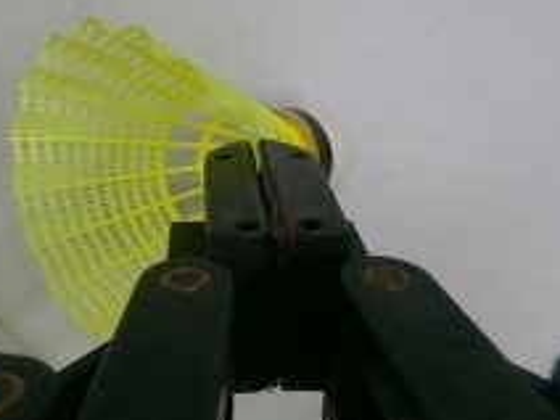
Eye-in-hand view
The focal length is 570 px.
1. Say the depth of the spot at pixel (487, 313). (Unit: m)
0.19 meters
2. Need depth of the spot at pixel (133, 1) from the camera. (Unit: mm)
152 millimeters
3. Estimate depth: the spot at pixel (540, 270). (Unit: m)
0.19 meters
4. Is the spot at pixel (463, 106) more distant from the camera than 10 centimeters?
Yep
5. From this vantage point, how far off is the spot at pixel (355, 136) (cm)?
17 centimeters
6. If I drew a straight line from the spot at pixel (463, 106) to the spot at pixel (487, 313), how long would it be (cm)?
7 centimeters
